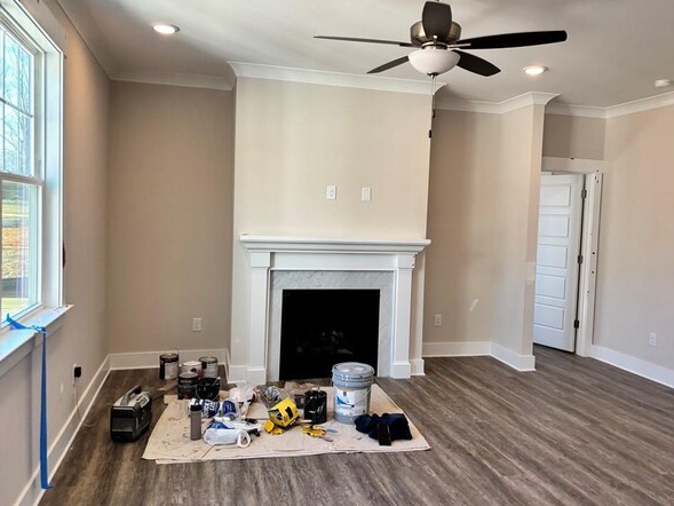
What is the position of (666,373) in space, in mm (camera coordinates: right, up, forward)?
(2907, -1064, 4305)

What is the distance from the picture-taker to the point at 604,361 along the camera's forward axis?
4.94m

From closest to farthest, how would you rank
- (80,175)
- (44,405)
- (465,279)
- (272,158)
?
(44,405)
(80,175)
(272,158)
(465,279)

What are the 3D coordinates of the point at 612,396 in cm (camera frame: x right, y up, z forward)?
(225, -117, 399)

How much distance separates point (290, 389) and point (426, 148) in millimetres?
2321

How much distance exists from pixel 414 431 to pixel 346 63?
267cm

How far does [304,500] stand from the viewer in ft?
7.99

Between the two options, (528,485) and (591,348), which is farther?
(591,348)

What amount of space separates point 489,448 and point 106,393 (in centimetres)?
276

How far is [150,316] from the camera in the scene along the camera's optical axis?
4.34 metres

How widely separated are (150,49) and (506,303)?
3813 mm

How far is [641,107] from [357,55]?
9.58 feet

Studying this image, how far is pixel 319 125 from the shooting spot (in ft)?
13.2

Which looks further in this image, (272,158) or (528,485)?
(272,158)

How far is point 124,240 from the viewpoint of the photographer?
166 inches

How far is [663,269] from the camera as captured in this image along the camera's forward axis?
4.38m

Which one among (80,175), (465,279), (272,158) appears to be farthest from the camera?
(465,279)

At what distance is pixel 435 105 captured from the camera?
4701 millimetres

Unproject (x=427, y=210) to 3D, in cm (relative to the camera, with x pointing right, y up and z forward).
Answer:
(85, 41, 461)

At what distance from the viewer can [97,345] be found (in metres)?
3.81

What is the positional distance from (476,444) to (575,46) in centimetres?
264

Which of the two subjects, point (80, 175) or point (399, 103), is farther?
point (399, 103)

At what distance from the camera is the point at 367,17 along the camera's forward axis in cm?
284
